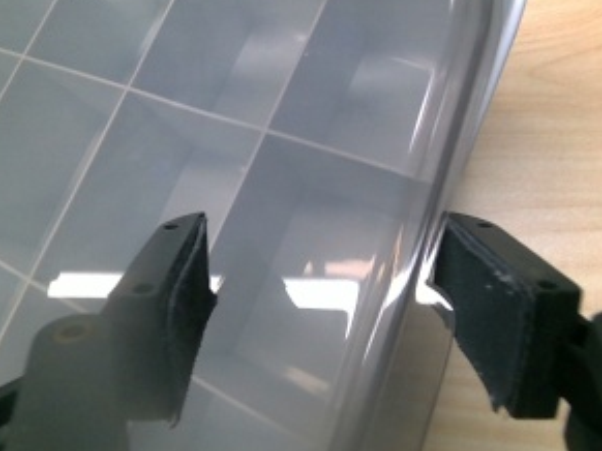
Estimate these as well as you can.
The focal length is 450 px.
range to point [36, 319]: 20.9 centimeters
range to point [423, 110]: 18.7 centimeters
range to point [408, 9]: 19.8 centimeters
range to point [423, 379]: 17.3 centimeters
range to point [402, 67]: 19.3 centimeters
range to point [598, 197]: 17.2 centimeters
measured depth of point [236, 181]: 20.0 centimeters
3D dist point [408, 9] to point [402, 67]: 2.8 centimeters
